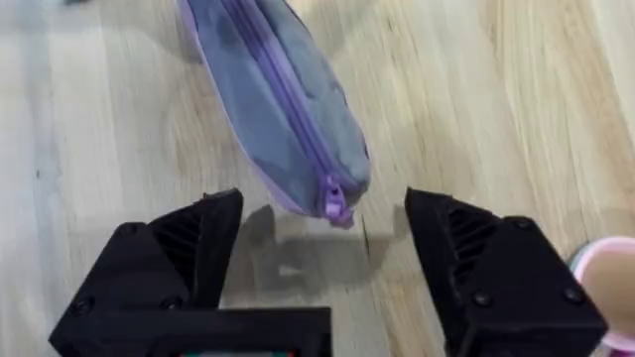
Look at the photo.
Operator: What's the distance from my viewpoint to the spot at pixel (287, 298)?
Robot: Estimated at 27.8 centimeters.
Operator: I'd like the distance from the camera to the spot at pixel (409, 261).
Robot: I'd say 28.2 centimeters.
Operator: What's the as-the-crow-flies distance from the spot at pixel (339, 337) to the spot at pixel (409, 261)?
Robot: That's roughly 7.8 centimeters.
